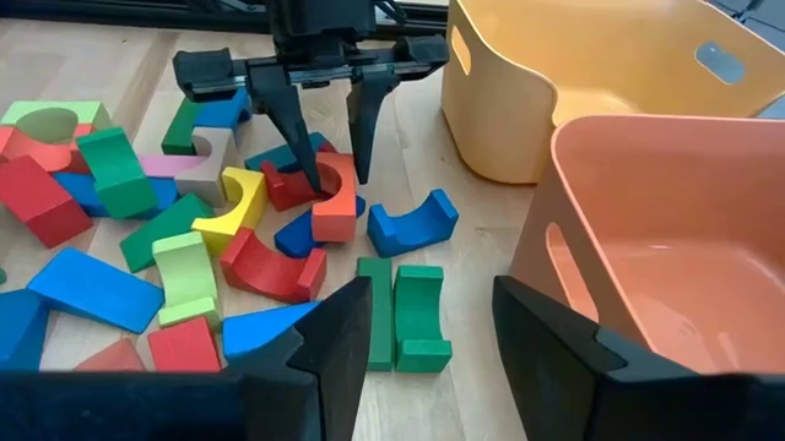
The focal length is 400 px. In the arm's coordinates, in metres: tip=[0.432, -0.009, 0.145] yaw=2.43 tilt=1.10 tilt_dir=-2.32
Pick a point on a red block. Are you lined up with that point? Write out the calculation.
Red block: at (33, 196)
Spot straight below the gripper: (394, 435)
Offset right in the image ≈ -0.238 m
Offset up in the image ≈ 0.124 m
Image right, in the arm's axes = (cos(yaw), sin(yaw)) = (cos(2.43), sin(2.43)) = (-0.757, 0.653)
Image up, in the arm's axes = (-sin(yaw), cos(yaw)) = (-0.653, -0.757)
Move = offset right × image right + offset up × image up = -0.238 × (-0.757, 0.653) + 0.124 × (-0.653, -0.757) = (0.099, -0.249) m
Target = tip + move = (0.432, -0.009) + (0.099, -0.249) = (0.531, -0.258) m
Distance to move = √(0.099² + (-0.249)²) = 0.268 m
Lined up (within 0.02 m)? 0.268 ≥ 0.02, so no
